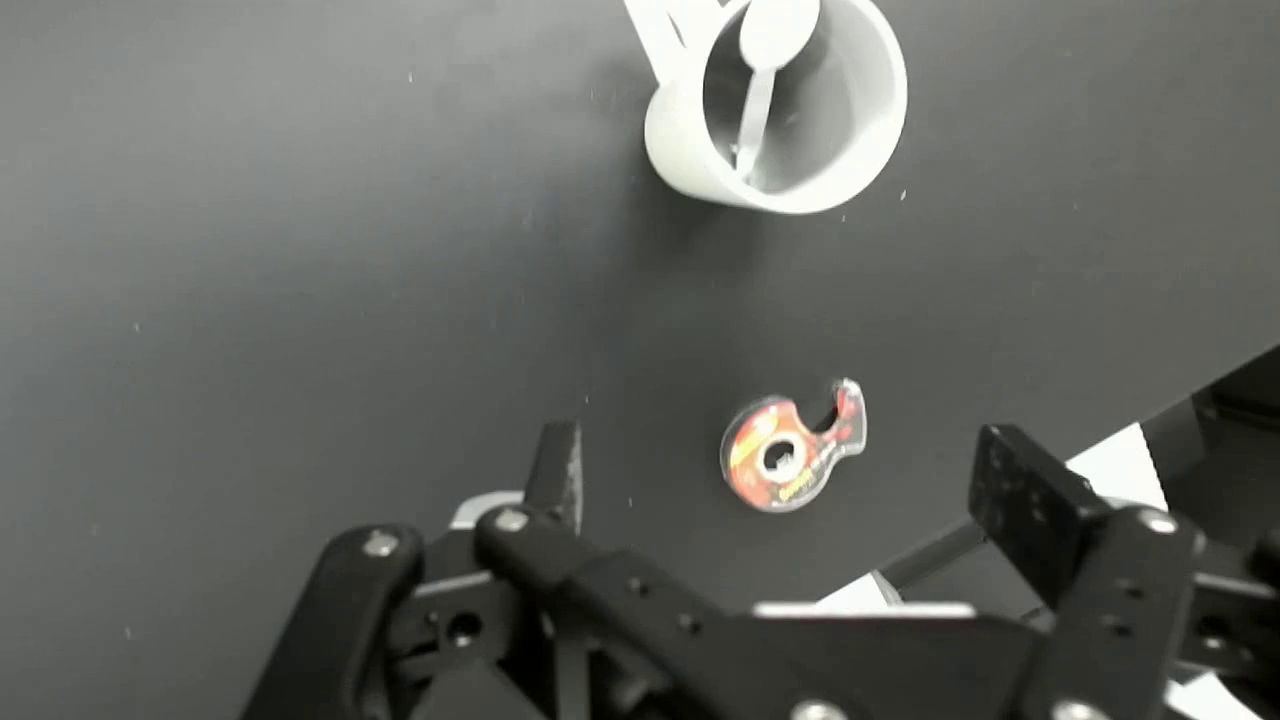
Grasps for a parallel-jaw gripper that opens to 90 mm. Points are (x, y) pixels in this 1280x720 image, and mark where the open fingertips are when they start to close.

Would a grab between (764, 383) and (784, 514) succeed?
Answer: Yes

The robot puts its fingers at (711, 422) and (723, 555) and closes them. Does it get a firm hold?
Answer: No

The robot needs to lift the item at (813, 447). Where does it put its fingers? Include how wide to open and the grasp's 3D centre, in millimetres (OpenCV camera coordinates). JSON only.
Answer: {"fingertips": [[773, 379], [796, 512]], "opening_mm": 88, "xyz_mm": [85, 51, 443]}

